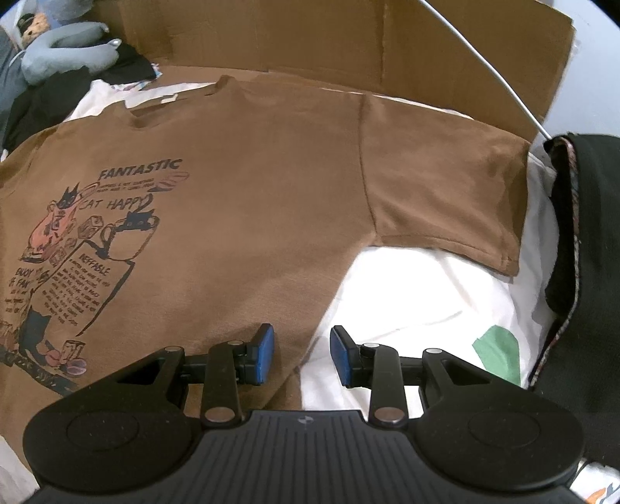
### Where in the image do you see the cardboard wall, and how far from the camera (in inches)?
(329, 43), 13.5 in

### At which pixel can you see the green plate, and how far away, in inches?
not in view

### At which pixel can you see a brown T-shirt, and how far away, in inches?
(240, 202), 9.2 in

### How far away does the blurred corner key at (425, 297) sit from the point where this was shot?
not in frame

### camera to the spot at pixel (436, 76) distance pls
11.8 in

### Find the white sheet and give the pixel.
(419, 295)

